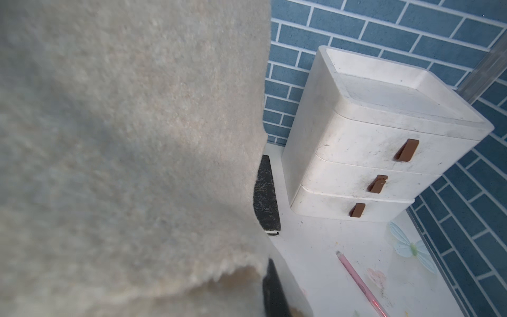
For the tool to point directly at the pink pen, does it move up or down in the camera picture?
down
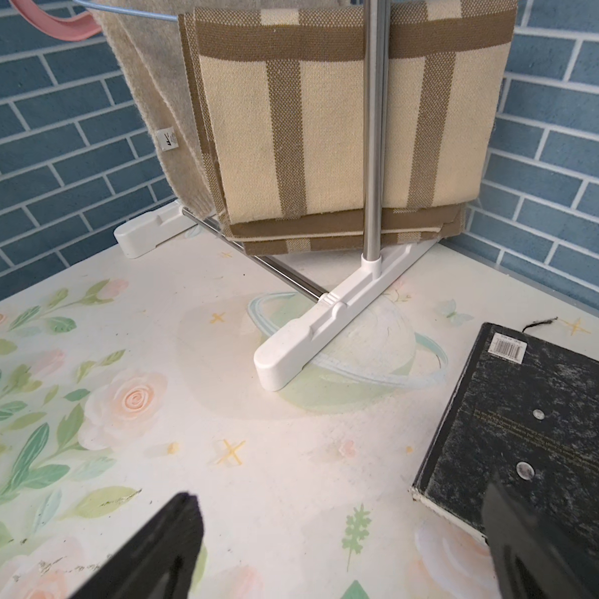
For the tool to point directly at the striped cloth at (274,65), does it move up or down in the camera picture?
up
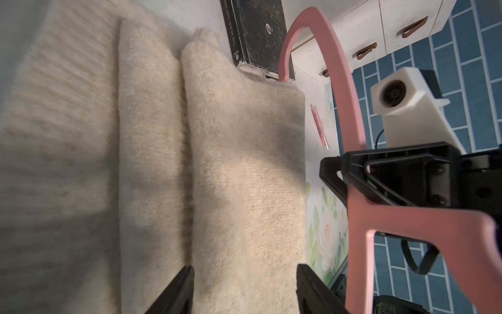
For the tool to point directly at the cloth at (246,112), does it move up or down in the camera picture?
up
